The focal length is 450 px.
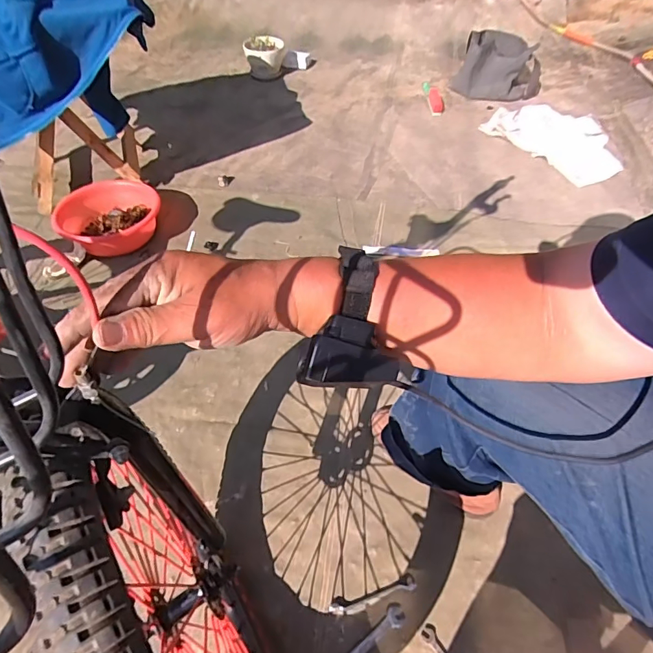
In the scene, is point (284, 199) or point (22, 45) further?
point (284, 199)

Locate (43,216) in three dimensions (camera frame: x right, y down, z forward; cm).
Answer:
(-81.1, -31.5, 128.5)

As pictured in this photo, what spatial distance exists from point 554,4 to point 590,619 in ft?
7.44

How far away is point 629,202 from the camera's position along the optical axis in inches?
50.17

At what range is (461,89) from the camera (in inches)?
66.27

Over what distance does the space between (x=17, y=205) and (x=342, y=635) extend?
1348 mm

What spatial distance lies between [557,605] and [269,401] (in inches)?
22.68

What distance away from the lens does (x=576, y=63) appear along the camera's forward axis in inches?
66.89

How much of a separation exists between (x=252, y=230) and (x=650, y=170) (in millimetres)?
1191

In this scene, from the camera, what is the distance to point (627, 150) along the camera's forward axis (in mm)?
1393

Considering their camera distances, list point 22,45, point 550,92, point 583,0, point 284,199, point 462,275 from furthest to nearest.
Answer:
point 583,0 > point 550,92 > point 284,199 > point 22,45 > point 462,275

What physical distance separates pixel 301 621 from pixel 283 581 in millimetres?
62

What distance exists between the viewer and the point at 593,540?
1.272 ft

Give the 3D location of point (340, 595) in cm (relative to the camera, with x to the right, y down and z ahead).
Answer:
(2.1, 41.5, 69.0)

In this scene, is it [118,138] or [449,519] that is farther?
[118,138]

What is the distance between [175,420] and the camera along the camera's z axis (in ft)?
2.87

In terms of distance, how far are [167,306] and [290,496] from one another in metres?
0.60

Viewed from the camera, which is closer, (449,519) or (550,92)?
(449,519)

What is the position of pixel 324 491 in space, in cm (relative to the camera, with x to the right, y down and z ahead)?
(-0.3, 28.8, 78.2)

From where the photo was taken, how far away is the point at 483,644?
0.65 metres

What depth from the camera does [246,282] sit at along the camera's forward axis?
0.29 metres

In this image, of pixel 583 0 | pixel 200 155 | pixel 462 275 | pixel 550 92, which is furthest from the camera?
pixel 583 0

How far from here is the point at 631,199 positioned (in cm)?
128.3
